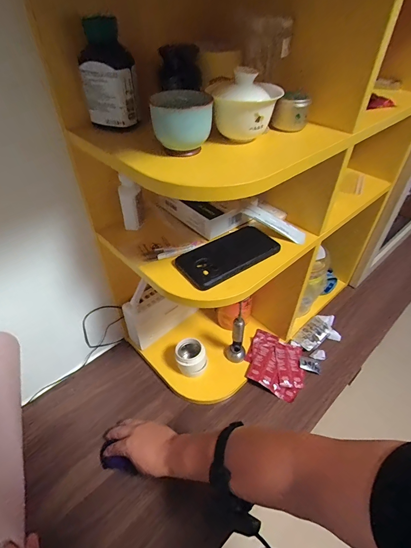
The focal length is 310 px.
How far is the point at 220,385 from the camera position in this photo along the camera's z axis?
2.199 feet

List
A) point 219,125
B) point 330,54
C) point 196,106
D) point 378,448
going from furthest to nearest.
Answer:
1. point 330,54
2. point 219,125
3. point 196,106
4. point 378,448

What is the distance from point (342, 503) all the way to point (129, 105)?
1.653ft

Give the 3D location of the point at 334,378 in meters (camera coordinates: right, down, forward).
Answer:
(0.308, 0.249, 0.731)

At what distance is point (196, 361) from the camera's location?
0.652 m

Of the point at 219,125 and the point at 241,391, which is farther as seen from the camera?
the point at 241,391

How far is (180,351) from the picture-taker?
0.685 m

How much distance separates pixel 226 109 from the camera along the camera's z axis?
1.185 ft

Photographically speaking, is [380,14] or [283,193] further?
[283,193]

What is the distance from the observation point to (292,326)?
2.484 ft

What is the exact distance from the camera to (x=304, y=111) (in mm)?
410

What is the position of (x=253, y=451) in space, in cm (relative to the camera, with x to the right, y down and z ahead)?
(5.9, 21.8, 37.6)

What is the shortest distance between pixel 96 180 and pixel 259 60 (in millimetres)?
292

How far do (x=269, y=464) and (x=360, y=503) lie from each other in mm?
109

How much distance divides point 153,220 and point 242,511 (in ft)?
1.447

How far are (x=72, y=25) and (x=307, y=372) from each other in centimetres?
73.8

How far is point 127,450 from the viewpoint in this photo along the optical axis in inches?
20.29

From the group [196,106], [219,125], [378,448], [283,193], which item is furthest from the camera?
[283,193]

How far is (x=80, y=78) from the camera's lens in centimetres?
39.2

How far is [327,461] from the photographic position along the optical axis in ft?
1.015

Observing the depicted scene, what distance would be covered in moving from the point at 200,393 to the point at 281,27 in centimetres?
63.4

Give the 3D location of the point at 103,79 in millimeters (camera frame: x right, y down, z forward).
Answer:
(-126, -238, 378)

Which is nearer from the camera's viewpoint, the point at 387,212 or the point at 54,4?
the point at 54,4
